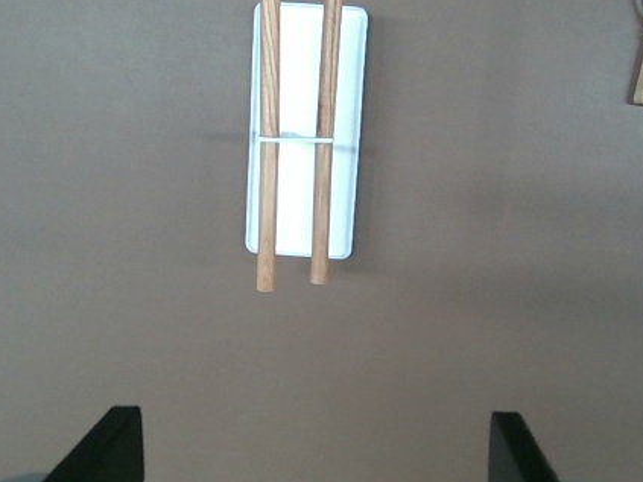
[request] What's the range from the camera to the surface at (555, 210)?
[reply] It's about 572 millimeters away.
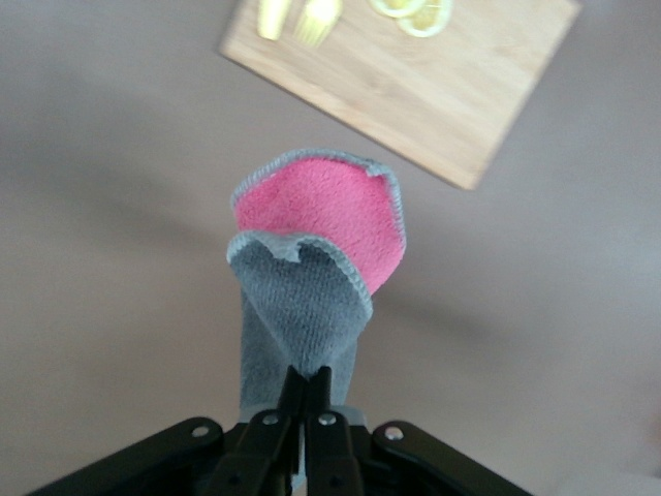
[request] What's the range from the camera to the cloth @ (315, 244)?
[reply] It's about 142 millimeters away.
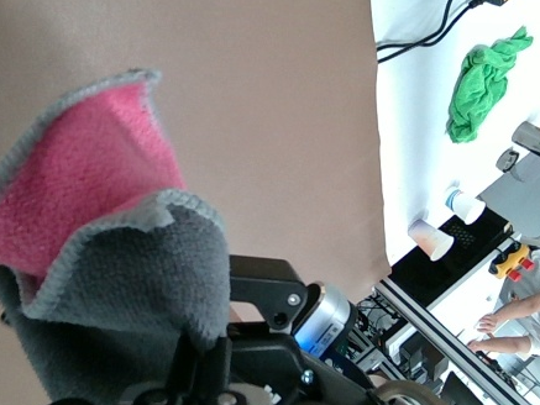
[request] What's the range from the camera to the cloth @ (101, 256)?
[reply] It's about 135 millimeters away.
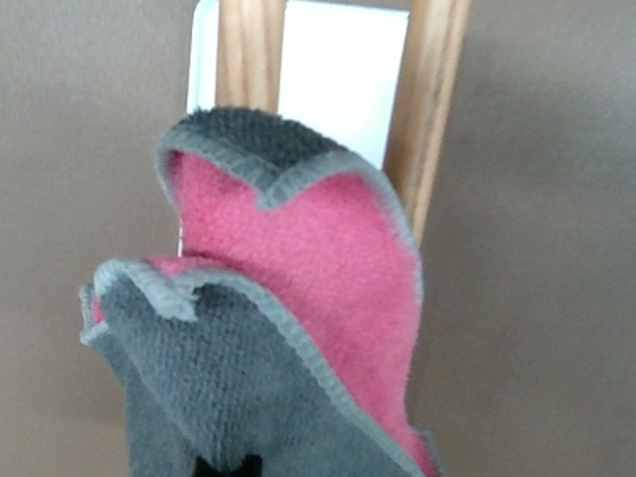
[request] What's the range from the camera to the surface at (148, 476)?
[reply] It's about 153 millimeters away.
